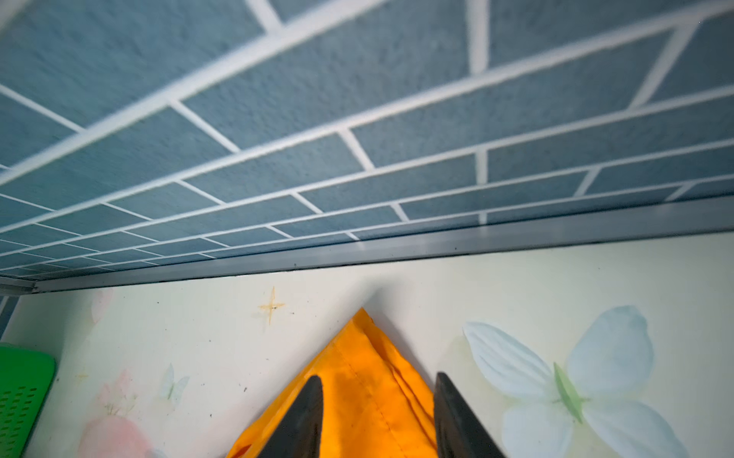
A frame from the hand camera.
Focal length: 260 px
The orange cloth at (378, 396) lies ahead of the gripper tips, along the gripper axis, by 2.4in.
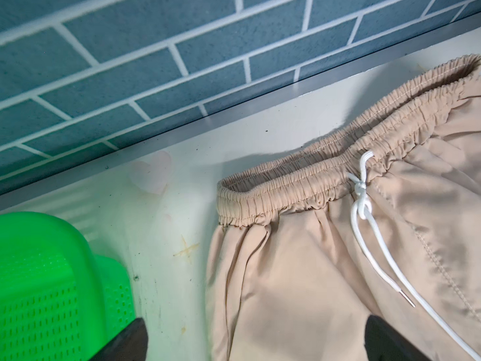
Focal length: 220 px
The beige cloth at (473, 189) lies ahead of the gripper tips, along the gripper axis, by 5.8in.
